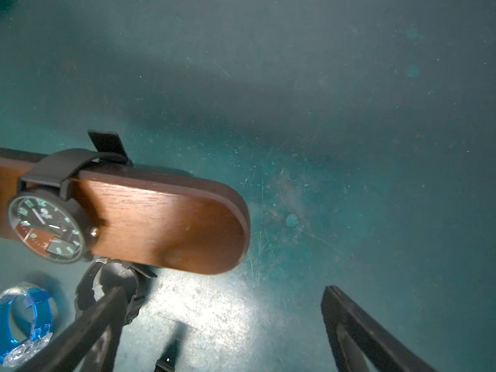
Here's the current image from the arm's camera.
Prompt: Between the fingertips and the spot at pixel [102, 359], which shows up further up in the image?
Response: In the image, the fingertips appear further up.

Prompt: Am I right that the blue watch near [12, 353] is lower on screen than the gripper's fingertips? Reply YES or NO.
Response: YES.

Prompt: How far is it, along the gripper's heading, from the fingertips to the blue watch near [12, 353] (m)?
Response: The approach-axis offset between the TCP and the blue watch is 0.061 m.

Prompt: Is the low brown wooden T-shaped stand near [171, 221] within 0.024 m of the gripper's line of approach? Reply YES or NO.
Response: NO.

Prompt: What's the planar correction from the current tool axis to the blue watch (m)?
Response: You point straight at the blue watch after moving 0.228 m left and 0.169 m down.

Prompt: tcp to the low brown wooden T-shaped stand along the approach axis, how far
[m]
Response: Along the tool axis, the low brown wooden T-shaped stand sits beyond the tool tip by 0.024 m.

